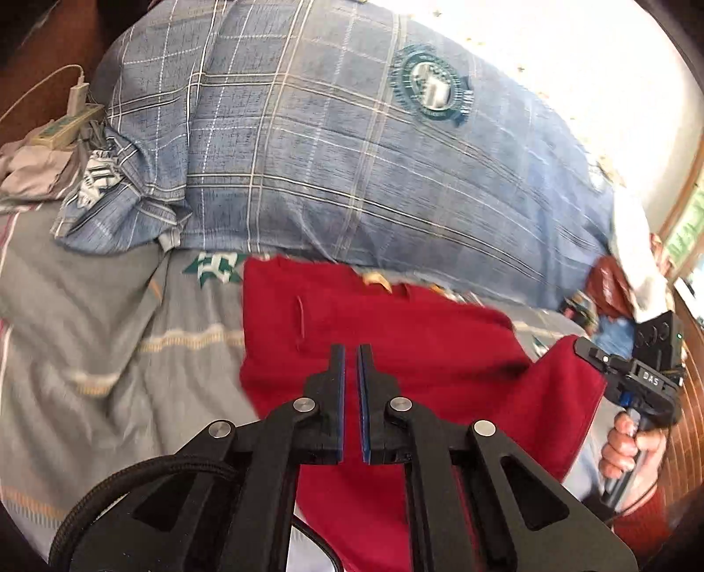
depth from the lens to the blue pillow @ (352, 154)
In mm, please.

357 mm

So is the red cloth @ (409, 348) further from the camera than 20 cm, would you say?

yes

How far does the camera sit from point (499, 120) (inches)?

14.6 in

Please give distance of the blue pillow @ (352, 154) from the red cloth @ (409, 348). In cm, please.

27.6 cm

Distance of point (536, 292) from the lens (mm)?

563 mm

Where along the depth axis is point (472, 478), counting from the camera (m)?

0.059 m

